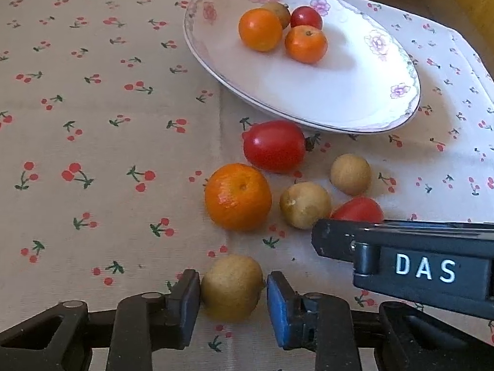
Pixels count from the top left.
Pulled directly away from the camera, would the small red tomato near column 303, row 14 lead the way ahead of the orange near column 238, row 195?
yes
A robot reported the small red tomato near column 303, row 14 as the less distant object compared with the orange near column 238, row 195. Was that report accurate?
no
